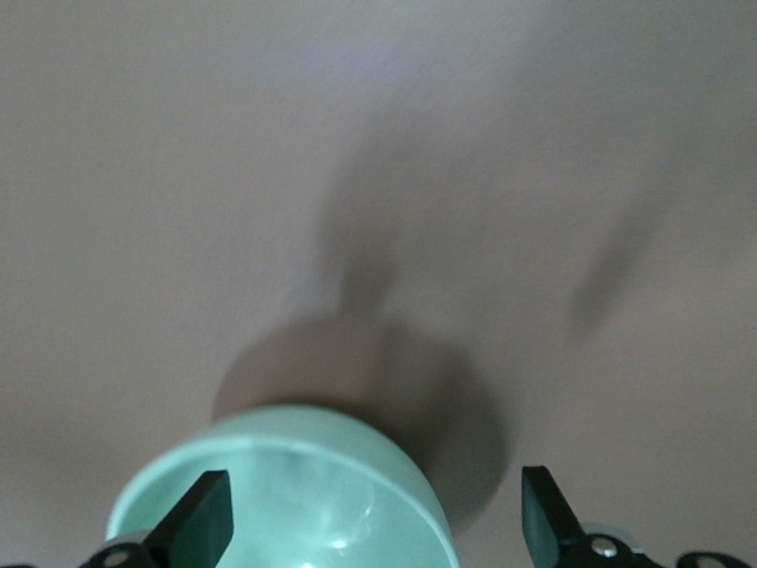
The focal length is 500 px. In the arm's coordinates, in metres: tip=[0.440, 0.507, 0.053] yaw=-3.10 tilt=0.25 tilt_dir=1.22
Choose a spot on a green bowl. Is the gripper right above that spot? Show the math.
Green bowl: pixel (295, 523)
Going straight down, the gripper lands at: (396, 393)
Gap right in the picture ~ -0.049 m
Gap up in the picture ~ -0.069 m
Picture right, in the arm's axes = (cos(yaw), sin(yaw)) = (cos(-3.10), sin(-3.10)) = (-0.999, -0.042)
Picture up, in the arm's axes = (-sin(yaw), cos(yaw)) = (0.042, -0.999)
Move = gap right * picture right + gap up * picture up = -0.049 * (-0.999, -0.042) + (-0.069) * (0.042, -0.999) = (0.046, 0.071) m
Goal = tip + move = (0.440, 0.507) + (0.046, 0.071) = (0.486, 0.578) m
Length of the move = sqrt(0.046**2 + 0.071**2) = 0.085 m
Lined up (within 0.02 m)? 0.085 >= 0.02, so no
